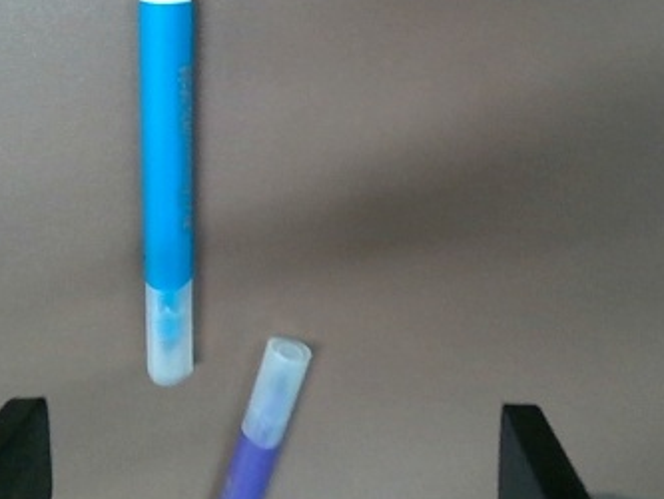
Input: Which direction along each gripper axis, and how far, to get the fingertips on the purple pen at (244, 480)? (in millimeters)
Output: Left: 20 millimeters, down: 74 millimeters and forward: 103 millimeters.
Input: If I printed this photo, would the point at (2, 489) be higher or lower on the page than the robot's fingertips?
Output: Lower.
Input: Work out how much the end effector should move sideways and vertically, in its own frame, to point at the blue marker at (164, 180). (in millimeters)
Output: Left: 42 millimeters and up: 38 millimeters.
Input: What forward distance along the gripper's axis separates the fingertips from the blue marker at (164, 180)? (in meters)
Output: 0.084 meters.
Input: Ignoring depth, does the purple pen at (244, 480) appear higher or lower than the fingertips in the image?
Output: Lower.
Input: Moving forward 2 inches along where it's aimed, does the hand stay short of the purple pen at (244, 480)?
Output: Yes.
